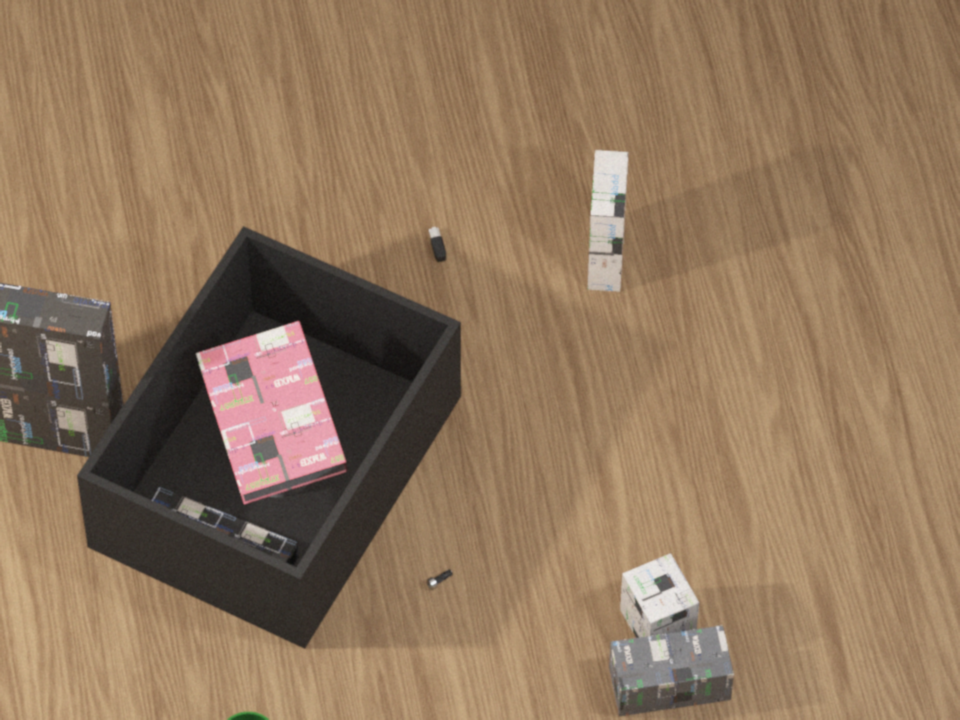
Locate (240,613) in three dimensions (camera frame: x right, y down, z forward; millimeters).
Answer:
(-286, 303, 5172)

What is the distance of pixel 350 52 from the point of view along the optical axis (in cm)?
563.3

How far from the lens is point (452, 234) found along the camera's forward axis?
5.48 meters

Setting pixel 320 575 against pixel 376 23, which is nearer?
pixel 320 575

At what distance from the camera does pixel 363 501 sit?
202.13 inches

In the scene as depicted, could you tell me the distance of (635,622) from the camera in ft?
16.88

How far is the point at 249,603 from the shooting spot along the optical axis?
5138 millimetres

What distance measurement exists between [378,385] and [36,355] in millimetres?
463

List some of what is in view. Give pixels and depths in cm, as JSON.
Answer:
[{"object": "book", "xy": [272, 412], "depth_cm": 516.0}]

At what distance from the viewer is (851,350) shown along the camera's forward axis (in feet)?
17.68

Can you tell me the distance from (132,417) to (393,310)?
345mm

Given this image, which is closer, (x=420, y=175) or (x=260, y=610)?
(x=260, y=610)

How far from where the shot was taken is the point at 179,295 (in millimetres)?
5431

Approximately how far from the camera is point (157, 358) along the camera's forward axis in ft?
16.99

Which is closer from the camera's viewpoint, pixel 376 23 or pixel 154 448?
pixel 154 448

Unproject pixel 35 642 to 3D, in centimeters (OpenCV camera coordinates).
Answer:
(-53.0, 33.7, 516.7)

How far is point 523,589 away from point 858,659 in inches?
16.11

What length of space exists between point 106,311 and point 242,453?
0.779 ft
